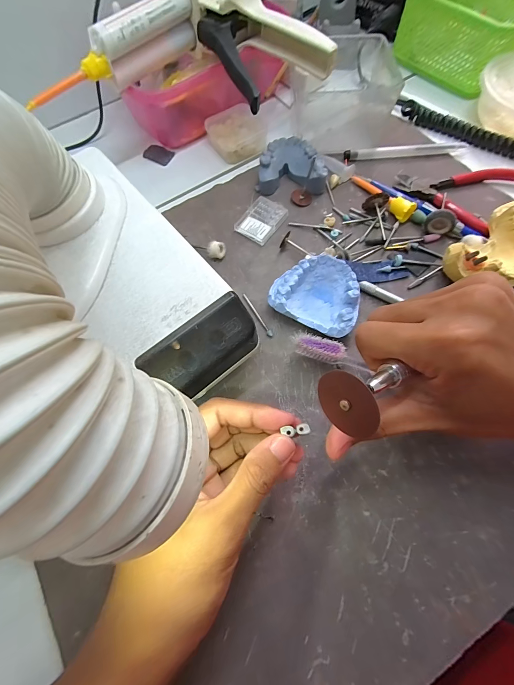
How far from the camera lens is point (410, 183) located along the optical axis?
11.74 inches

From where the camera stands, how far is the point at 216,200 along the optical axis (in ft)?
0.99

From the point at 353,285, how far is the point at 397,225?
102 mm

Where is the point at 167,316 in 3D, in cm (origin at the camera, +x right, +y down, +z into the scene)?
(-5.4, -1.6, 18.1)

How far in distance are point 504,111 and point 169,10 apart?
32.5 centimetres

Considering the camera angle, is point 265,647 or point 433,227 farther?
point 433,227

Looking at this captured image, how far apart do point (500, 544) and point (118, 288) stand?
0.959 ft

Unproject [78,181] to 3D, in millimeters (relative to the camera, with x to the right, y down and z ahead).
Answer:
(-112, -101, 188)

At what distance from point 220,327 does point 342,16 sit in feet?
1.57

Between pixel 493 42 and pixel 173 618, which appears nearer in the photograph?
pixel 173 618

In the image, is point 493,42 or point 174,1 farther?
point 493,42

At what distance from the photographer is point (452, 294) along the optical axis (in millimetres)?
146

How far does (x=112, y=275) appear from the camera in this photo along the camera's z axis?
7.69 inches

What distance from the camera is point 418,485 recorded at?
204mm

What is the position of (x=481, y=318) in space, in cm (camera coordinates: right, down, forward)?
(9.9, -1.1, 13.3)

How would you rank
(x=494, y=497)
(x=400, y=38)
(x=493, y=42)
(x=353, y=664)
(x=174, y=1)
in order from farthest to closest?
(x=400, y=38) > (x=493, y=42) > (x=174, y=1) > (x=494, y=497) > (x=353, y=664)

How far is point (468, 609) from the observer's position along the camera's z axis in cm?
18.0

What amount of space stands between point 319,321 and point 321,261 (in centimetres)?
4.9

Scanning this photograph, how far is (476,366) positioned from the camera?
130 millimetres

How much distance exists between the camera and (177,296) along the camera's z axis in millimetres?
186

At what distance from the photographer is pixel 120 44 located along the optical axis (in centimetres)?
24.3

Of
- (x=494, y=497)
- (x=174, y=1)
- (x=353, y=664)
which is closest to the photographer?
(x=353, y=664)
